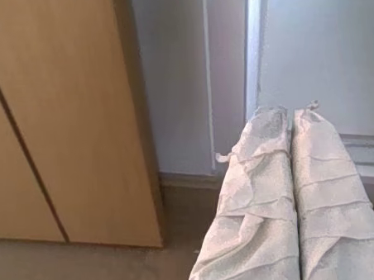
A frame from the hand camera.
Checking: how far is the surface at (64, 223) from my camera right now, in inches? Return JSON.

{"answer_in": 33.2}

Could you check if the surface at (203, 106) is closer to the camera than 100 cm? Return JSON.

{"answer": true}

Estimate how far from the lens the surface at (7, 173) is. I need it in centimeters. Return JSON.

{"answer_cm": 75.7}

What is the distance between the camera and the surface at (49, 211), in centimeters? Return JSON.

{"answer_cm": 82.3}

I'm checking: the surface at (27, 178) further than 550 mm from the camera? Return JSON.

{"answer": true}

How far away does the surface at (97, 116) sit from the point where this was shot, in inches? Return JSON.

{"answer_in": 25.5}

